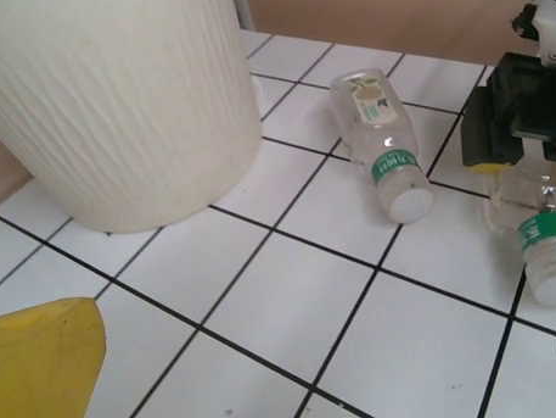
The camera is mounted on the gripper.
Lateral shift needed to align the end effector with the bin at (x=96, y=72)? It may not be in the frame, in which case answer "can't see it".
156 millimetres to the left.

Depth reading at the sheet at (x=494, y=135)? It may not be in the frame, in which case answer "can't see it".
can't see it

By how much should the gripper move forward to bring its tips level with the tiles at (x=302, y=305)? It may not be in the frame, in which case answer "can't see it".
200 millimetres.

